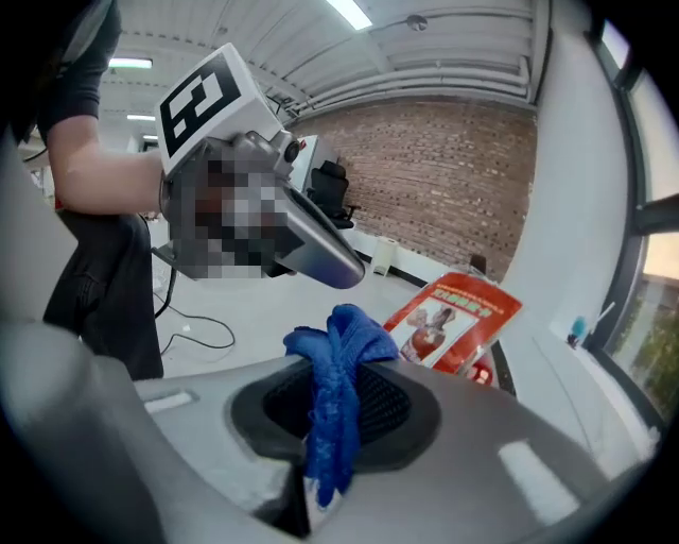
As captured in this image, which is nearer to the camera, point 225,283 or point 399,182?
point 225,283

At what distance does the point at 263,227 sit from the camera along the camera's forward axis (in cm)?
8.4

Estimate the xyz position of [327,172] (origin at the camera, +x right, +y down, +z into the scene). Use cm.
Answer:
(-17.1, -128.1, 186.3)

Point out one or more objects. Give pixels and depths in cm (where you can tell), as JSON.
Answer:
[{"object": "cloth", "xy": [333, 366], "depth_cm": 8.3}, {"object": "label card", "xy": [453, 316]}]

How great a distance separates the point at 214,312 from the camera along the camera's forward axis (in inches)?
22.48

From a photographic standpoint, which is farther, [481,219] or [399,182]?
[399,182]

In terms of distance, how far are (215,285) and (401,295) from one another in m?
1.37

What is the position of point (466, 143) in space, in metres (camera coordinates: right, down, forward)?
(1.411, -1.441, 1.226)

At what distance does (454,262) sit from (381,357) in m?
1.90

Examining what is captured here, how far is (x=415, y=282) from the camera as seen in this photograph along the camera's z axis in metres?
1.79

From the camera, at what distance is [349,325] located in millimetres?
100

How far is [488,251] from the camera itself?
50.82 inches

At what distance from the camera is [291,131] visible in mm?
3137

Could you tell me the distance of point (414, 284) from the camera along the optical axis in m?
1.79

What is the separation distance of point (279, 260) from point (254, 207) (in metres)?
0.04

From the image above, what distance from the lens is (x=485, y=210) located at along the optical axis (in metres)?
1.26

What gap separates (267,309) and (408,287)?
4.684 ft

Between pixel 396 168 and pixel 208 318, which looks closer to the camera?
pixel 208 318
